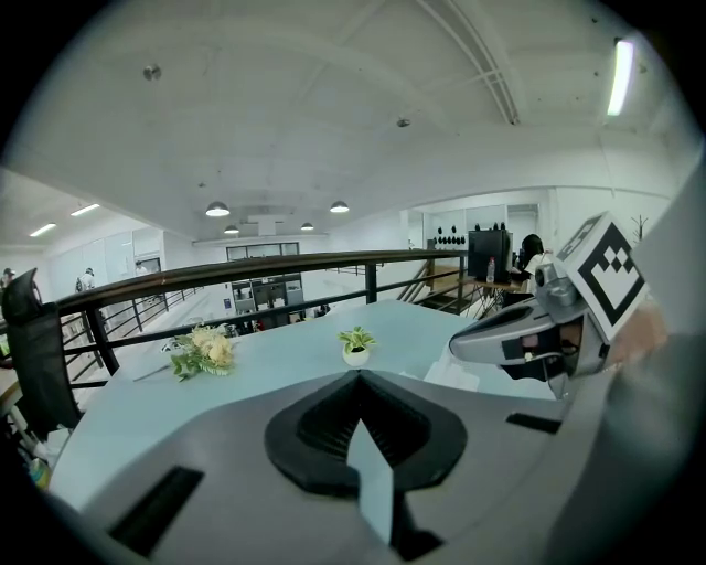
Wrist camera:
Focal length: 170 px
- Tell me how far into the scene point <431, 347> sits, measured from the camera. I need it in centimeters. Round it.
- 42 centimeters.
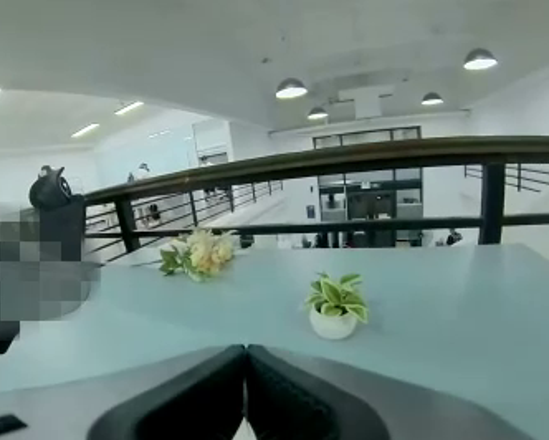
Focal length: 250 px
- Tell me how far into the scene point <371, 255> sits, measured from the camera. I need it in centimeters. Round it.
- 58 centimeters.
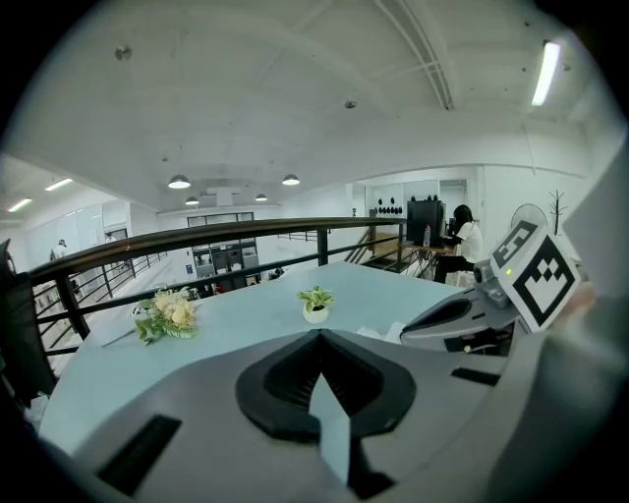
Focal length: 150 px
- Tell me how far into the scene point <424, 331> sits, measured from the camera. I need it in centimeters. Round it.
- 13 centimeters.
